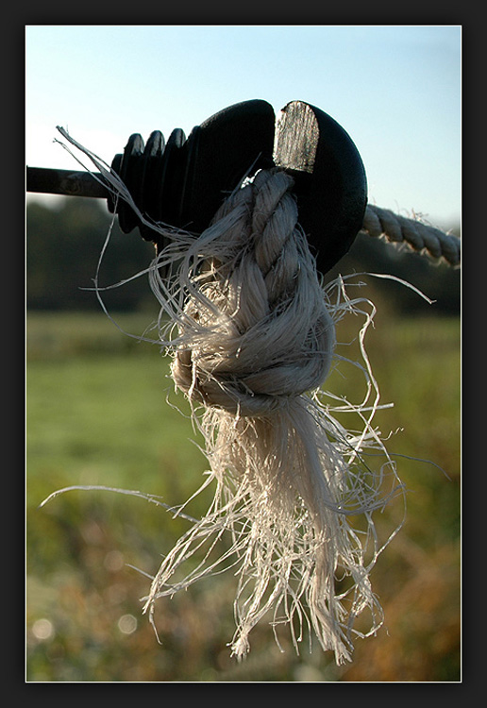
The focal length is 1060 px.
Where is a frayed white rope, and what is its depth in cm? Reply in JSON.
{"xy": [272, 420], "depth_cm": 22.3}
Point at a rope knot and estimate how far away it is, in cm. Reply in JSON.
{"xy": [255, 309], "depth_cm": 21.6}
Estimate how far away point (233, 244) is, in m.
0.218
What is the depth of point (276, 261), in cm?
21.7
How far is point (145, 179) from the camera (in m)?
0.219
